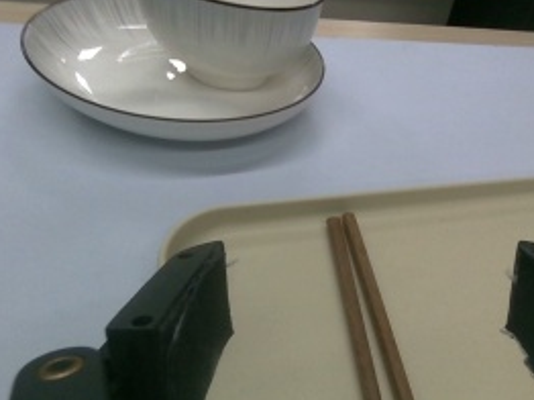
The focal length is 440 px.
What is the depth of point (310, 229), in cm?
22.7
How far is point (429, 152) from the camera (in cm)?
31.0
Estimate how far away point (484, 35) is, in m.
0.582
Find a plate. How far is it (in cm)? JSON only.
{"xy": [92, 54], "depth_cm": 29.1}
